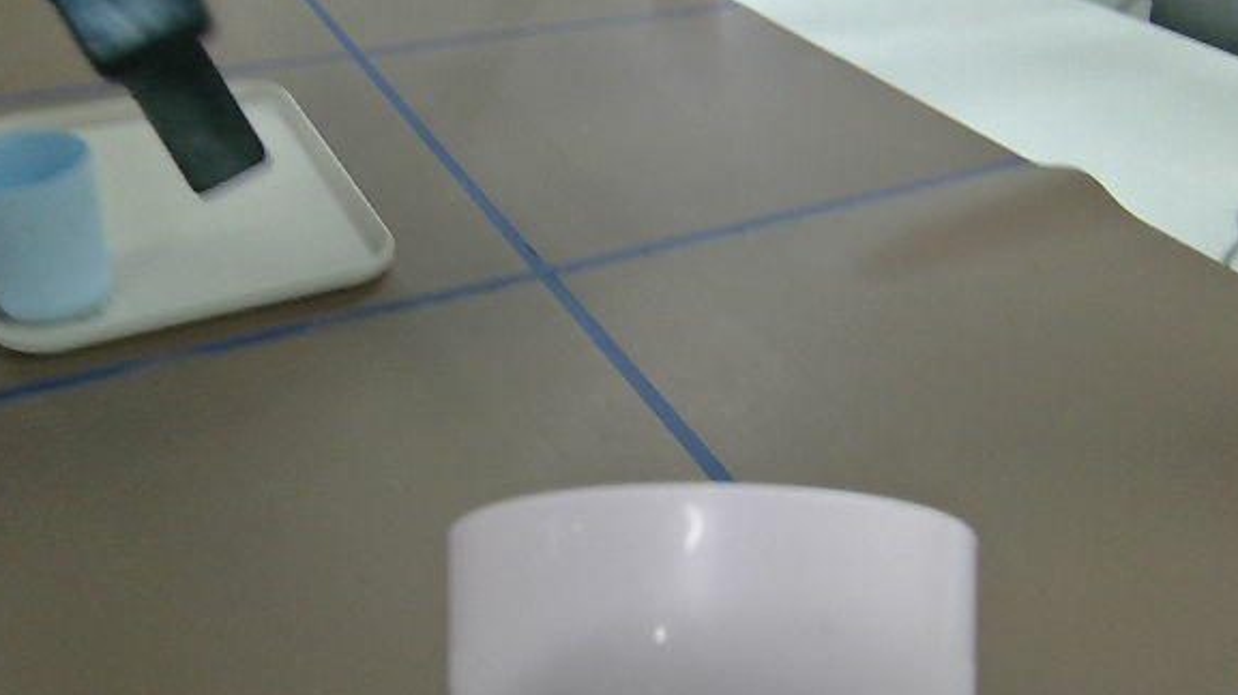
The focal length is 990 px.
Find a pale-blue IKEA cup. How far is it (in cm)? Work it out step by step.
Location: (1, 191)
Edges: (1, 133), (37, 320)
Apparent span = sqrt((37 - 1)**2 + (320 - 133)**2) = 190 px
Real span ~ 10.5 cm
Distance = focal length * real span / apparent span = 990 * 10.5 / 190 = 54.7 cm
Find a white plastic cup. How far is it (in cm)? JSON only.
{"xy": [713, 681], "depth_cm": 9.3}
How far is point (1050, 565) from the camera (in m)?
0.427
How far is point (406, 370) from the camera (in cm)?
51.6
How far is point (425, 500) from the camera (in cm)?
44.3
